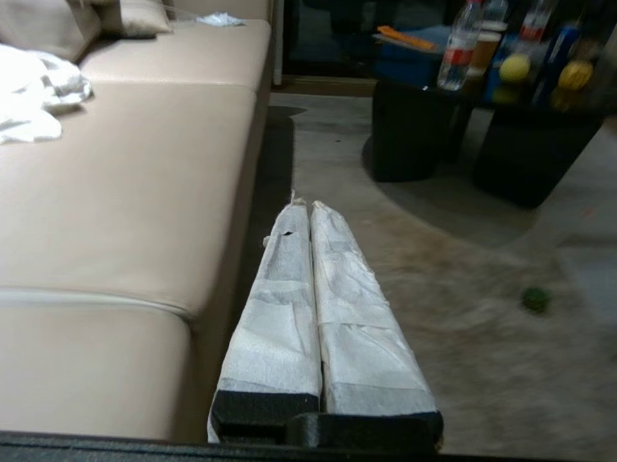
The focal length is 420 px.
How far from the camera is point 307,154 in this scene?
1.690 m

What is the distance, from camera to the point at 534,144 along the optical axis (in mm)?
1361

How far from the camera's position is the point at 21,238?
484 mm

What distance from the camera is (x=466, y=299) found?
1.096m

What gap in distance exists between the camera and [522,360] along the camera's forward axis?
3.145 feet

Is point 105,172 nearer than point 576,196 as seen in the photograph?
Yes

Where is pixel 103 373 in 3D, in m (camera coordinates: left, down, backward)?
(0.184, 0.127, -0.354)

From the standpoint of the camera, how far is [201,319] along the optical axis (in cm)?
44.9

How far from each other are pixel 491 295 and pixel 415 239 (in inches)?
10.47

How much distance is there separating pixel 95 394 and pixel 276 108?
1909mm

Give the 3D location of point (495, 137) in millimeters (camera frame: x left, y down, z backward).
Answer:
(-607, -306, -1437)

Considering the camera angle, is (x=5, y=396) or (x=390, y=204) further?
(x=390, y=204)

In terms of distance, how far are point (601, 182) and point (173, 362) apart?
1.829 m

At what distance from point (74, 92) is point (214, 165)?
0.429 m

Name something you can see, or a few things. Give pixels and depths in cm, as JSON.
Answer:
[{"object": "sofa", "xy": [49, 211], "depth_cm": 52.9}, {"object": "dark green die", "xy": [536, 299], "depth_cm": 106.8}]

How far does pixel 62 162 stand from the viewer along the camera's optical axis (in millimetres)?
628

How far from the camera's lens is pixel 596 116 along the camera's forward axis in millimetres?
1020

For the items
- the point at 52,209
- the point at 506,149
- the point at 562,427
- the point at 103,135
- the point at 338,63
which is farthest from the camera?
the point at 338,63
